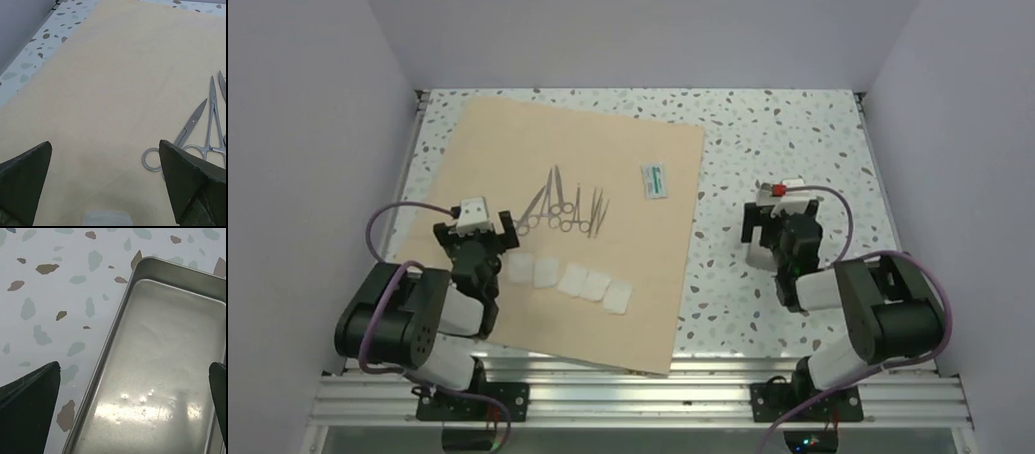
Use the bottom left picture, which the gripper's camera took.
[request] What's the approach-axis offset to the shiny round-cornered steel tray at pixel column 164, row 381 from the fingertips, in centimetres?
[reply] 1.6 centimeters
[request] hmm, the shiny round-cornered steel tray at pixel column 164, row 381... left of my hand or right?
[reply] right
